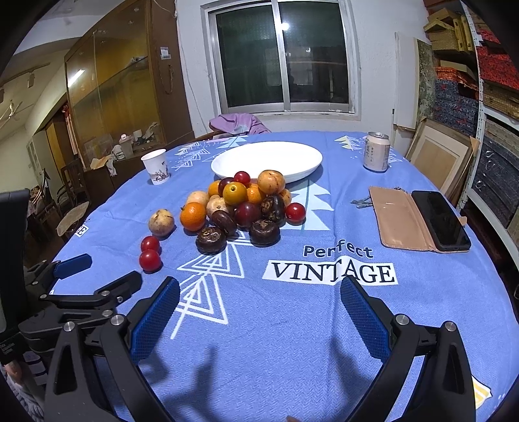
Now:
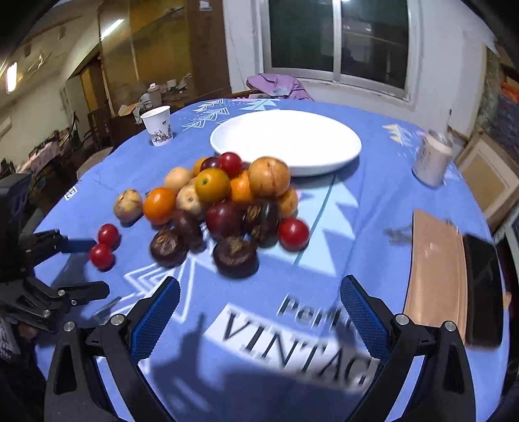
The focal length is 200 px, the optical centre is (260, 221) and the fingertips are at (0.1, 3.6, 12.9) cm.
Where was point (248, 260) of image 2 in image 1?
[274, 229]
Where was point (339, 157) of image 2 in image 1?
[308, 167]
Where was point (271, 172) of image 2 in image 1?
[274, 177]
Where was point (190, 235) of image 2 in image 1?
[230, 226]
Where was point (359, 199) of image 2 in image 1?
[329, 189]
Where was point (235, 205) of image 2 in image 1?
[253, 203]
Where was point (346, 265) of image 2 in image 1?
[333, 224]
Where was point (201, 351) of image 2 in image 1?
[266, 287]
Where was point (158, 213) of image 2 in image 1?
[194, 220]
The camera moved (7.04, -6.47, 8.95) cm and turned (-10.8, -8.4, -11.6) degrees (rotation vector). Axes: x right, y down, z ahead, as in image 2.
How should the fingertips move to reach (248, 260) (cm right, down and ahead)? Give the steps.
Match in image 1: (274, 229)
Lens distortion: small
With the camera's turn undone = (274, 229) rotated by (10.8, 8.4, 11.6) degrees = (306, 197)
Parallax in y = 197 - 260 = -63 px
Pixels from centre = 197 - 221 = -24 px
Depth = (focal length * move down - pixels from centre * move ahead) / parallax = (200 * (-6.47) - (-24) * 8.95) / (-63) = (-1294 - (-214.8)) / (-63) = -1079.2 / (-63) = 17.1 cm
Right of the camera = (x - centre x) * depth / focal length = (248 - 260) * 17.1 / 200 = -1.0 cm
Down from the camera = (y - centre y) * depth / focal length = (260 - 221) * 17.1 / 200 = 3.3 cm
From the fingertips = (right, down, depth) - fingertips = (-1.0, 3.3, 17.1) - (0.1, 3.6, 12.9) = (-1.1, -0.3, 4.2) cm
Between the fingers? no
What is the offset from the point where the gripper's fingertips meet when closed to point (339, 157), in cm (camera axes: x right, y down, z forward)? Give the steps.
Match in image 1: (308, 167)
Lens distortion: too large to triangulate
Depth: about 30.1 cm
Right of the camera: about 12.9 cm
Down from the camera: about -10.5 cm
From the fingertips = (right, down, depth) - fingertips = (12.9, -10.5, 30.1) - (0.1, 3.6, 12.9) = (12.8, -14.1, 17.2) cm
Between the fingers? no
